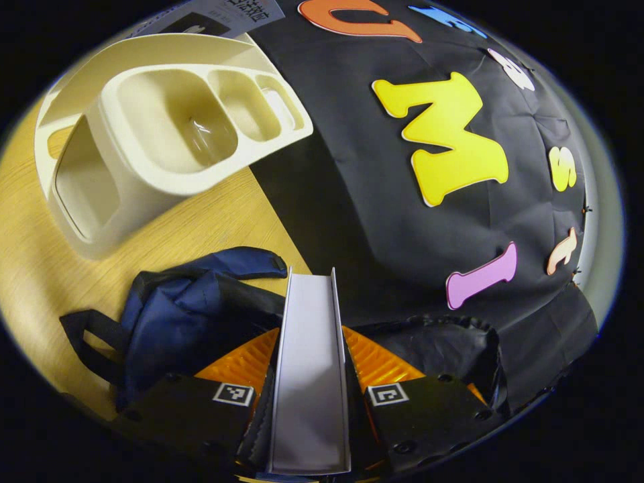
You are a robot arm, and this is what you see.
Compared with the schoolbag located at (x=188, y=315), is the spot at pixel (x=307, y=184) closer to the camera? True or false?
False
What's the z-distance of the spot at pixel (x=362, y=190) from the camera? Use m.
0.458 meters
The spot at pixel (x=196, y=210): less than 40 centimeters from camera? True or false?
True
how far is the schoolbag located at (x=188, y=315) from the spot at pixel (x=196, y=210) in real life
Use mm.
165 millimeters
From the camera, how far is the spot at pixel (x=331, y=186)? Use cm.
45.2 centimeters
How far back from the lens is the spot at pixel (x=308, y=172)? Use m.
0.438 meters
